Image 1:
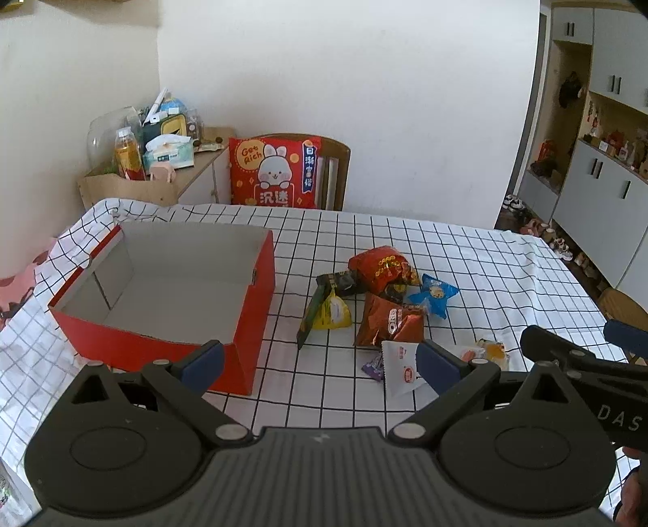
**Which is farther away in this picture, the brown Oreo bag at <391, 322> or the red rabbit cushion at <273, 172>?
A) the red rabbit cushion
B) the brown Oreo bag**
A)

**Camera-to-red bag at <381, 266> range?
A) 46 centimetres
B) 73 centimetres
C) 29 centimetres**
A)

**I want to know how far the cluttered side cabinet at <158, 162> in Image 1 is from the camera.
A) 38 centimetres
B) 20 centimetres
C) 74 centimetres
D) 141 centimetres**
C)

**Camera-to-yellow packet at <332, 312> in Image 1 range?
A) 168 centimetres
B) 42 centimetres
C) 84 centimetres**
B)

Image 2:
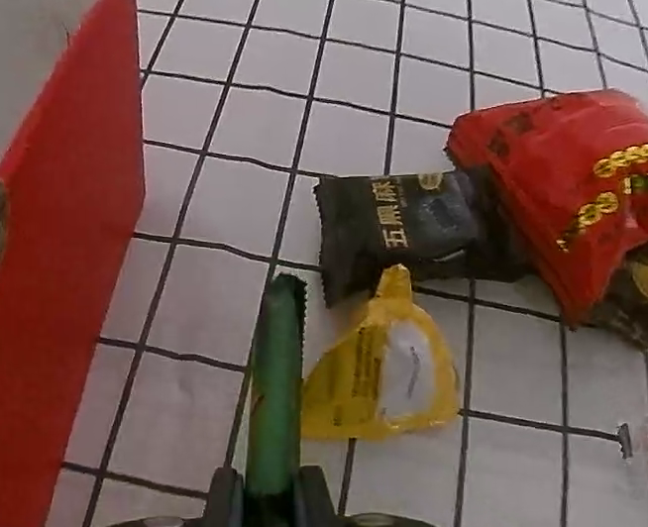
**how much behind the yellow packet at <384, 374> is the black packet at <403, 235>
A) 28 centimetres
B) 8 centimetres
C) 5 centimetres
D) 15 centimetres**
C)

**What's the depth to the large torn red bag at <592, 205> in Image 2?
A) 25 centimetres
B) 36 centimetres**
A)

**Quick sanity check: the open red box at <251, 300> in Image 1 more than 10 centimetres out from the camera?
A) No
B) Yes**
B)

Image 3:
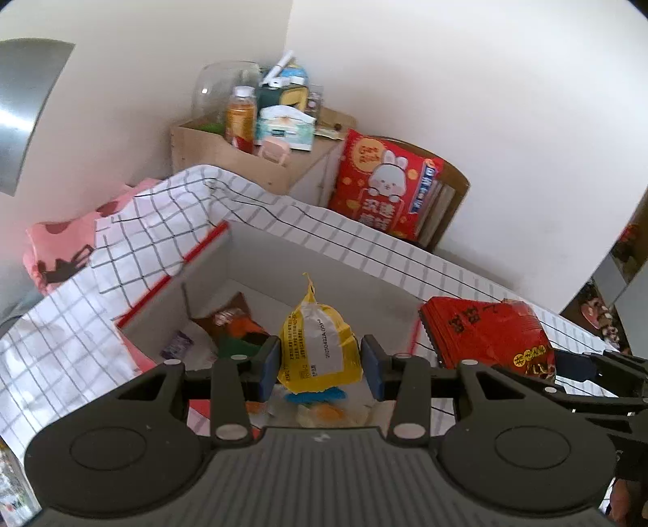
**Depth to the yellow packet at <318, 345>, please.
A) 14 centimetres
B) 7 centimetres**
A)

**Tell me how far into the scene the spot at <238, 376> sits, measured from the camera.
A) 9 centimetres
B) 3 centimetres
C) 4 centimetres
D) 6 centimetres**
A)

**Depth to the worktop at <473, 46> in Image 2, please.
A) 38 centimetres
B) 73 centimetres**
A)

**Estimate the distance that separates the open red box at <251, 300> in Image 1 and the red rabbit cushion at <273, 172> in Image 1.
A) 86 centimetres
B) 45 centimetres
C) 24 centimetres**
A)

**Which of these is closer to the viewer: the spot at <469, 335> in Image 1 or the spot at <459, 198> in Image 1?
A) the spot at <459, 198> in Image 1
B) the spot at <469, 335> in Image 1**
B)

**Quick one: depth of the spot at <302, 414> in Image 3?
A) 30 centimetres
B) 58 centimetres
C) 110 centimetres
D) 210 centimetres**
A)

